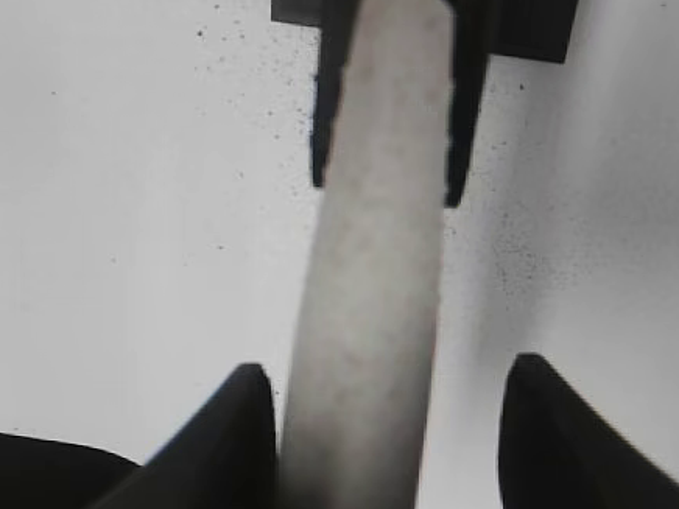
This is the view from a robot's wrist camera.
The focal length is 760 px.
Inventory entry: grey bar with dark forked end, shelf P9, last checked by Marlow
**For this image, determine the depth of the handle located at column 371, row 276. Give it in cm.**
roughly 7.5 cm

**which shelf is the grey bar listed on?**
P9

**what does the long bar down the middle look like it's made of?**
Matte plastic, by the look of it

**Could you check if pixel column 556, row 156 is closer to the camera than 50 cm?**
yes

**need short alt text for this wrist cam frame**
Pale grey bar over a speckled white surface

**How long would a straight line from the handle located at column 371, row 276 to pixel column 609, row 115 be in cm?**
roughly 15.3 cm

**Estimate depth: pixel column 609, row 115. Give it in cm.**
roughly 20.4 cm

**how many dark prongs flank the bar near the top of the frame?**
Two

